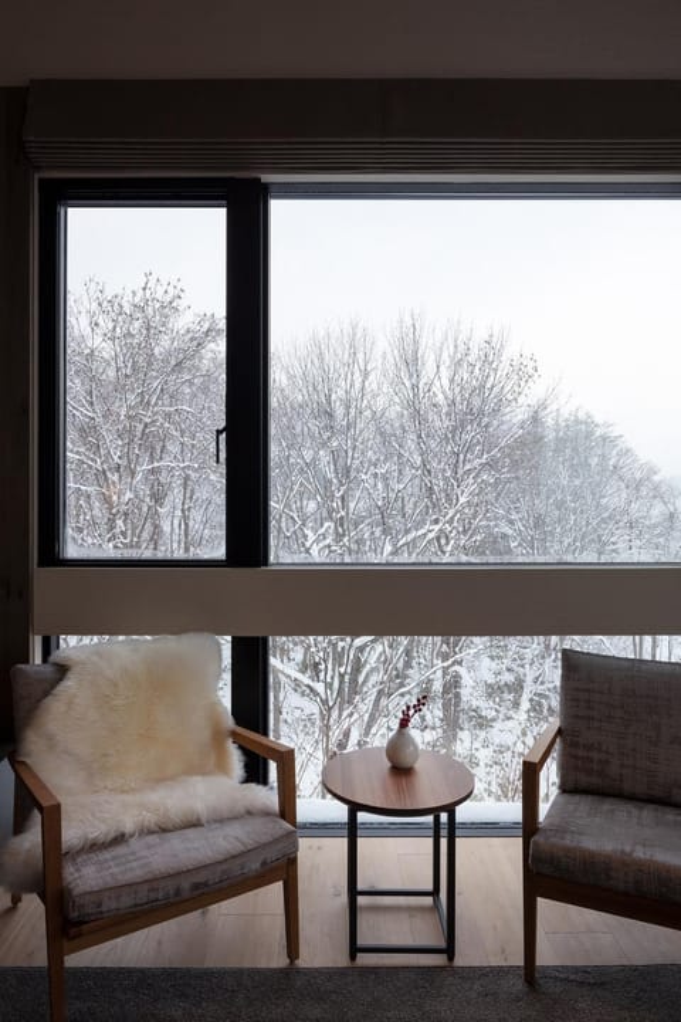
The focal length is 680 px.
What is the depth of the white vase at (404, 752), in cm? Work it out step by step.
Opposite edges: (402, 728), (402, 771)
Actual size ≈ 14.2 cm
Size in the image = 771 − 728 = 43 px
Distance from the camera = focal length × actual size ÷ size in the image = 680 × 14.2 ÷ 43 = 224.6 cm
